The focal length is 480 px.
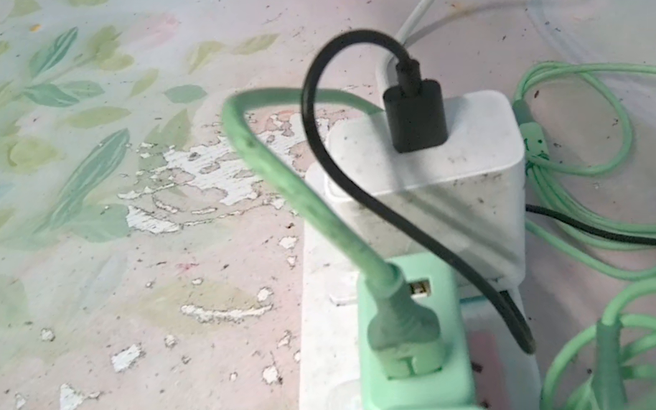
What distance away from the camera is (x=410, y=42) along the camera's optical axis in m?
0.298

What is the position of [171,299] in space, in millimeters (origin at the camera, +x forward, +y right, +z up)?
(235, -66, -39)

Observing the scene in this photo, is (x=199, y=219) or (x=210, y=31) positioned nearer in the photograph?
(x=199, y=219)

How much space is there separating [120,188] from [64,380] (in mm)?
95

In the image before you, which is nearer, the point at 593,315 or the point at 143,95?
the point at 593,315

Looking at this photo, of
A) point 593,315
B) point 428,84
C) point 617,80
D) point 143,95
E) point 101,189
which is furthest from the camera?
point 143,95

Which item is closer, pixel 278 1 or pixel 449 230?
pixel 449 230

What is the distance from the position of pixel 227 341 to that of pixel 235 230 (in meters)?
0.053

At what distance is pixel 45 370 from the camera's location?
0.232m

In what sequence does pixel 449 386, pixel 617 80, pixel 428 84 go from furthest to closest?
pixel 617 80 > pixel 428 84 > pixel 449 386

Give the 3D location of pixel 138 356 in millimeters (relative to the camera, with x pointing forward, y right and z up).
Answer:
(223, -75, -59)

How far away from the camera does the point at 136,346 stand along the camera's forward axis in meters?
0.227

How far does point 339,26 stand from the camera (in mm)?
324

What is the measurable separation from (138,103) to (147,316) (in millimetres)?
141

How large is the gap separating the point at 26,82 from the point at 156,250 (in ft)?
0.597

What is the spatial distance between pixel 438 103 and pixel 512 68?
16.9cm

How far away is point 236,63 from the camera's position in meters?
0.325

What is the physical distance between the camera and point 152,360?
0.221 m

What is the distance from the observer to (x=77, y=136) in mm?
319

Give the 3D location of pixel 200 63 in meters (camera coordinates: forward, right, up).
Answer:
(0.334, -0.077, 0.084)

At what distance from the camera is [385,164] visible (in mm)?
130

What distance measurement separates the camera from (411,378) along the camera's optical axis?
0.095 m
